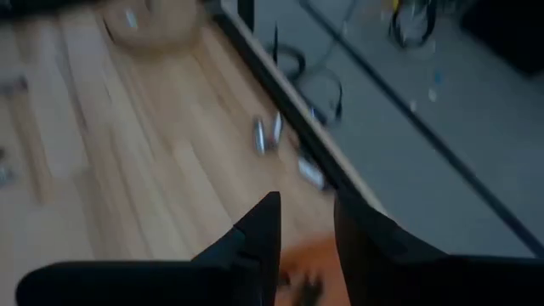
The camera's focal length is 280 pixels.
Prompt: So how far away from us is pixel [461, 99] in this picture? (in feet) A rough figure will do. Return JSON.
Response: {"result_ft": 5}

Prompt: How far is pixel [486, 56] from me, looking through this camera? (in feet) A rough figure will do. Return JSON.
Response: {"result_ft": 6}

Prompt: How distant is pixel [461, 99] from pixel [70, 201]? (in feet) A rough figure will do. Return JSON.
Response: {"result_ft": 6}

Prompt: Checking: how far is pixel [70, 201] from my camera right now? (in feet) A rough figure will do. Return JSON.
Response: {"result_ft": 1}

